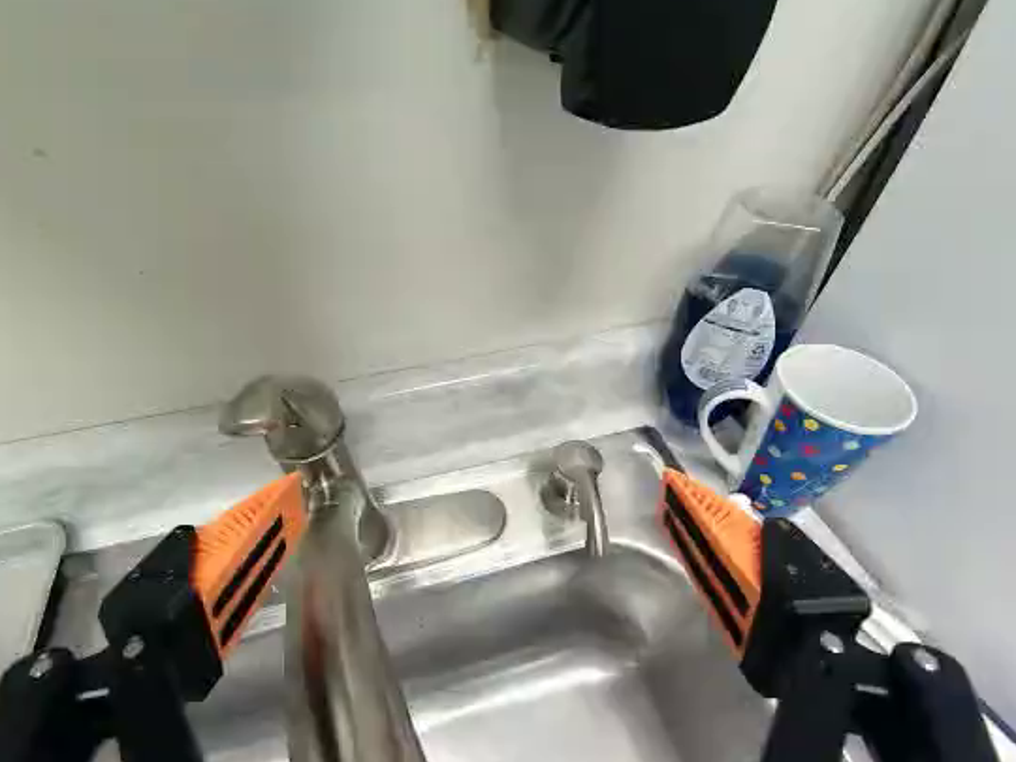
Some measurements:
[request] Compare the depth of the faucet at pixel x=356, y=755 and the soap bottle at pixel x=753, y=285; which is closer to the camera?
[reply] Comparing the faucet at pixel x=356, y=755 with the soap bottle at pixel x=753, y=285, the nearer to the camera is the faucet.
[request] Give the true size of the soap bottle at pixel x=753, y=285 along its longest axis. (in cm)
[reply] In real life, the soap bottle at pixel x=753, y=285 is about 21.3 centimeters long.
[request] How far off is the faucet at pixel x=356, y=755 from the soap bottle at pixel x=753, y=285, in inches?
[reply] As the crow flies, the soap bottle at pixel x=753, y=285 to the faucet at pixel x=356, y=755 is 14.2 inches.
